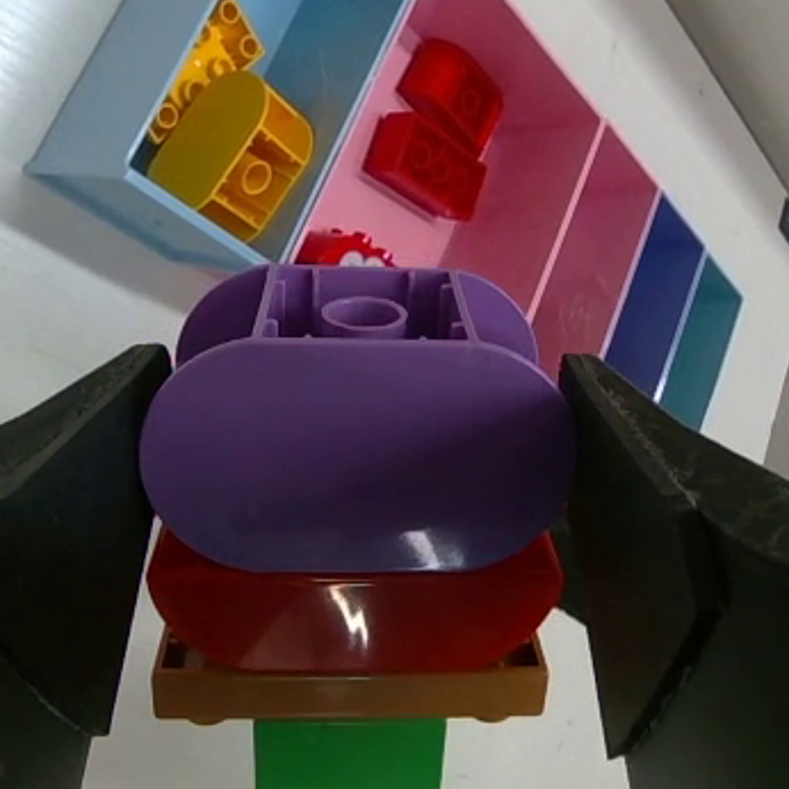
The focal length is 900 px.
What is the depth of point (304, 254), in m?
0.400
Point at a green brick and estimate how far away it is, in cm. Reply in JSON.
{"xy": [384, 762], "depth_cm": 15.4}
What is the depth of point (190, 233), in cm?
31.5
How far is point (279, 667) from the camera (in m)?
0.139
